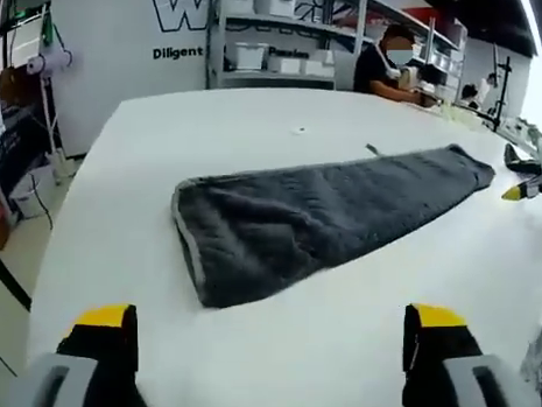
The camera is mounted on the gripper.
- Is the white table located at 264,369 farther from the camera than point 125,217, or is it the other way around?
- point 125,217
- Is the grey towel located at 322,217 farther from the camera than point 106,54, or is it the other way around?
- point 106,54
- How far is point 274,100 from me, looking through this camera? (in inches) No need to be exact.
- about 32 in
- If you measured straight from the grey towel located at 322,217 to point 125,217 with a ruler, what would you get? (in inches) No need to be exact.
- about 9 in
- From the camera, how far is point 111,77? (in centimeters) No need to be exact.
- about 184 cm
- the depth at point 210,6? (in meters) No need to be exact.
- about 1.89 m
